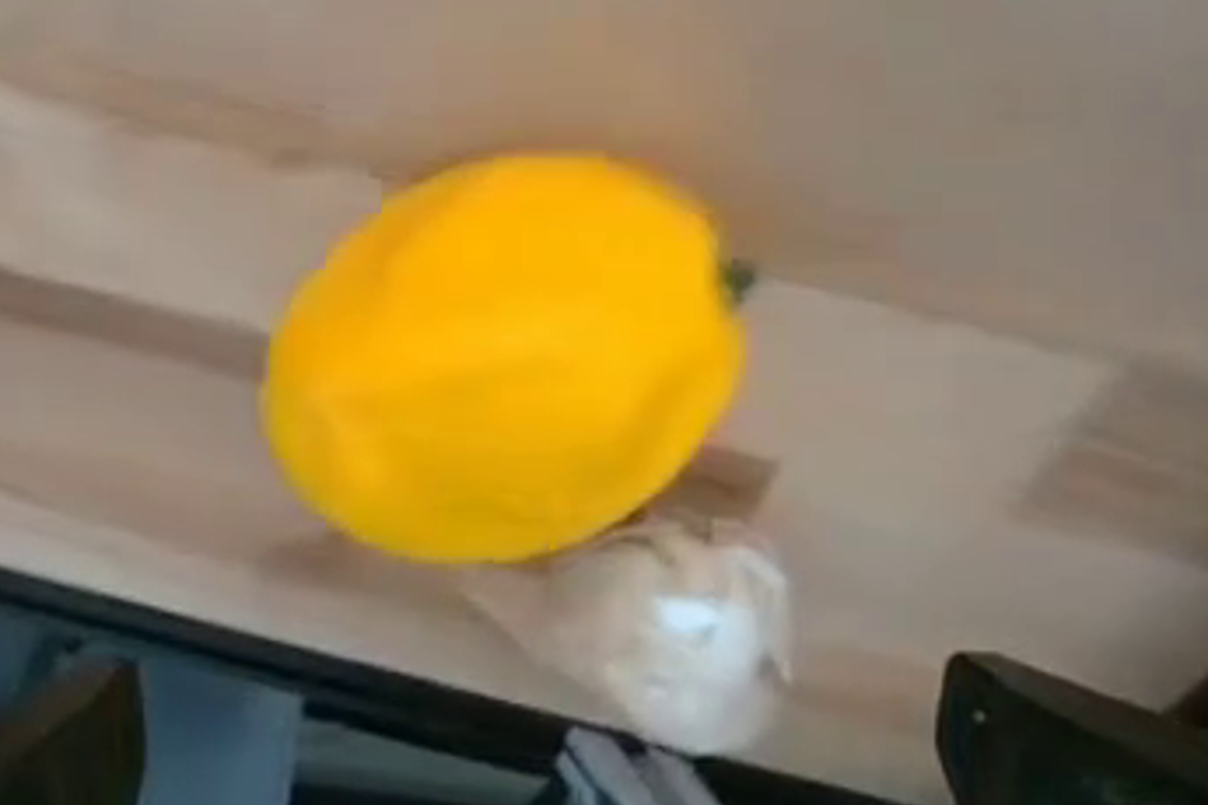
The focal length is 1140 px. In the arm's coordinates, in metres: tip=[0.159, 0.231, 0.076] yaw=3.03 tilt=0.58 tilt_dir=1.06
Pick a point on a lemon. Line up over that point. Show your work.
Lemon: pixel (505, 358)
Where the gripper would land: (647, 355)
Offset right in the picture ≈ -0.016 m
Offset up in the picture ≈ 0.000 m
Picture right, in the arm's axes = (cos(yaw), sin(yaw)) = (cos(3.03), sin(3.03)) = (-0.994, 0.111)
Picture up, in the arm's axes = (-sin(yaw), cos(yaw)) = (-0.111, -0.994)
Move = offset right × picture right + offset up × picture up = -0.016 × (-0.994, 0.111) + 0.000 × (-0.111, -0.994) = (0.016, -0.002) m
Target = tip + move = (0.159, 0.231) + (0.016, -0.002) = (0.175, 0.229) m
Distance to move = √(0.016² + (-0.002)²) = 0.016 m
Lined up before moving (within 0.02 m)? 0.016 < 0.02, so yes
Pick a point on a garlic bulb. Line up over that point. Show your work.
Garlic bulb: pixel (681, 628)
Where the gripper would land: (647, 355)
Offset right in the picture ≈ 0.013 m
Offset up in the picture ≈ -0.059 m
Picture right, in the arm's axes = (cos(yaw), sin(yaw)) = (cos(3.03), sin(3.03)) = (-0.994, 0.111)
Picture up, in the arm's axes = (-sin(yaw), cos(yaw)) = (-0.111, -0.994)
Move = offset right × picture right + offset up × picture up = 0.013 × (-0.994, 0.111) + (-0.059) × (-0.111, -0.994) = (-0.006, 0.060) m
Target = tip + move = (0.159, 0.231) + (-0.006, 0.060) = (0.153, 0.291) m
Distance to move = √((-0.006)² + 0.060²) = 0.060 m
Lined up before moving (within 0.02 m)? 0.060 ≥ 0.02, so no
